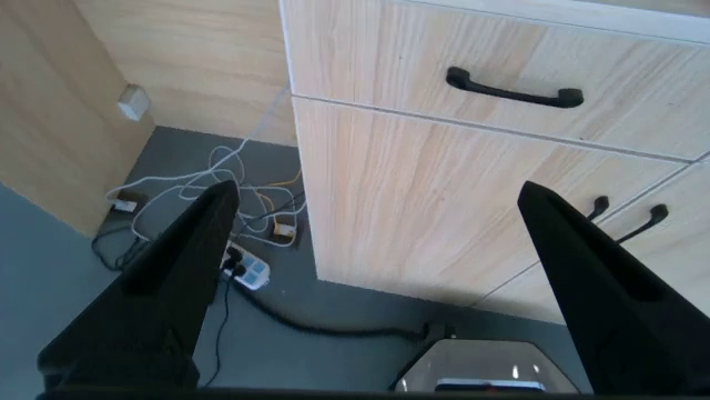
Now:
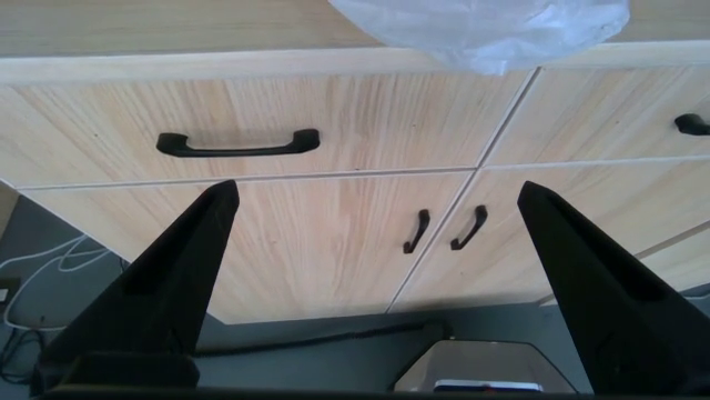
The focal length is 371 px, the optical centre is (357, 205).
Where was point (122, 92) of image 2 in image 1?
[458, 23]
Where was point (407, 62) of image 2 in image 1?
out of view
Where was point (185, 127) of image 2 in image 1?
[477, 65]
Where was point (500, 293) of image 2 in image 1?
hidden
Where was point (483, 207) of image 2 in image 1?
[663, 206]
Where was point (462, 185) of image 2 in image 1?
[662, 177]
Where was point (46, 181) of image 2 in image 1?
[320, 93]
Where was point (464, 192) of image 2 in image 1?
[658, 186]
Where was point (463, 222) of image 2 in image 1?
[630, 219]
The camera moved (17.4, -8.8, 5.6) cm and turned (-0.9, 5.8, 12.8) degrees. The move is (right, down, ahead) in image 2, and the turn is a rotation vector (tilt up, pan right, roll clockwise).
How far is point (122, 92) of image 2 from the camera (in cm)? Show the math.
In image 1: (458, 23)
Lens distortion: small
Without the rotation = (458, 23) rotated by (0.9, -5.8, -12.8) degrees = (377, 5)
Shift in x = 377 - 122 = 255 px
Pixels from centre = 377 - 357 = 20 px
Depth = (focal length * move right - pixels from centre * move ahead) / shift = (371 * 17.4 - 20 * 5.6) / 255 = (6455.4 - 112) / 255 = 6343.4 / 255 = 24.9 cm
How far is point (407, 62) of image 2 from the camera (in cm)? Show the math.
In image 1: out of view, so can't triangulate
Estimated depth: about 24.4 cm
